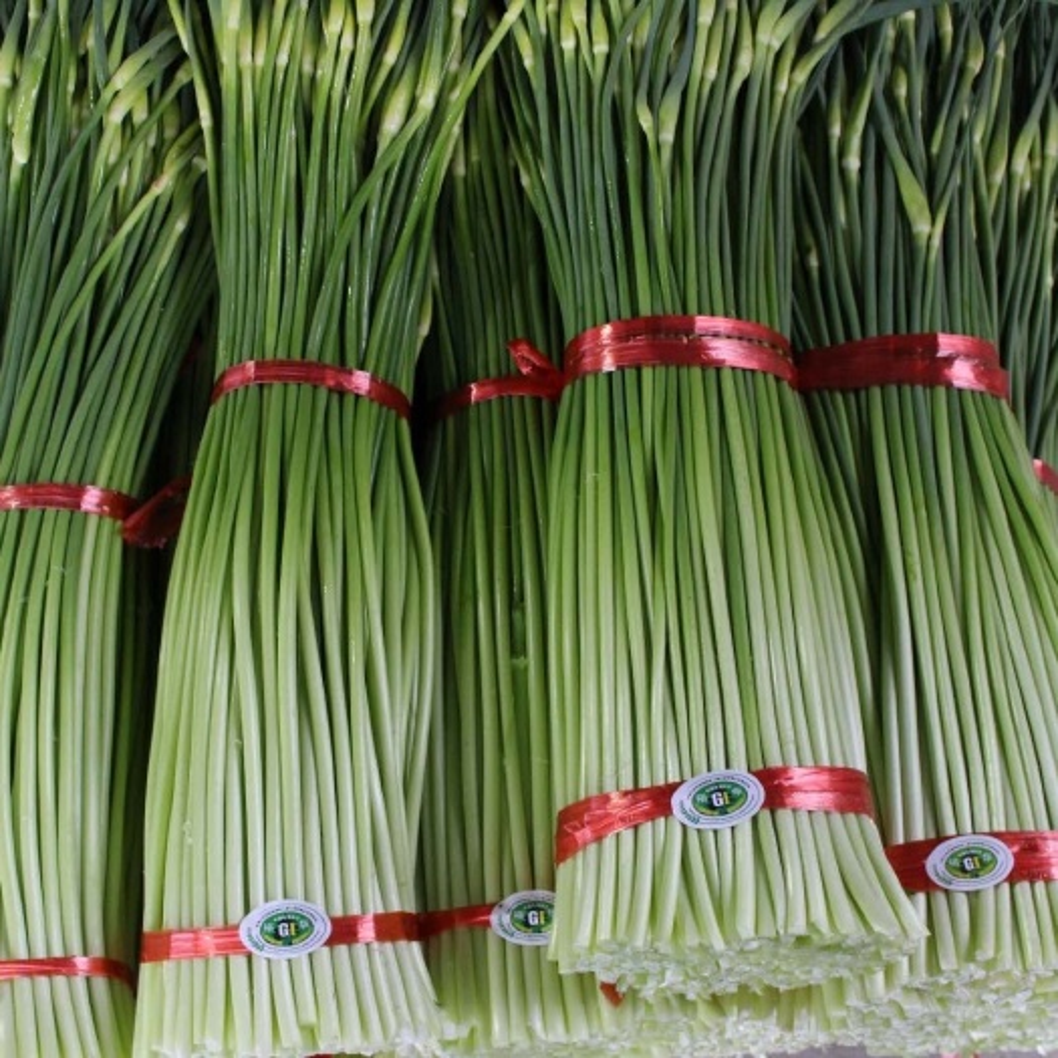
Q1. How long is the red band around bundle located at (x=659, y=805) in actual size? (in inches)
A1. I'd guess 3.4 inches.

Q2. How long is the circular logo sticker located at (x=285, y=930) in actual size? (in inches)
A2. I'd guess 1.0 inches.

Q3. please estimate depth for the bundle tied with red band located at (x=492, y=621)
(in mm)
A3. I'd estimate 632 millimeters.

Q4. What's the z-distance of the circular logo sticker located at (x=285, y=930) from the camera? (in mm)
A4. 557 millimeters from the camera.

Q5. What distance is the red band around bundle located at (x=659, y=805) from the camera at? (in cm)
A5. Roughly 56.0 centimeters.

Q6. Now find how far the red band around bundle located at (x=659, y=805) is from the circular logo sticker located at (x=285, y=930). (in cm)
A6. Roughly 10.8 centimeters.

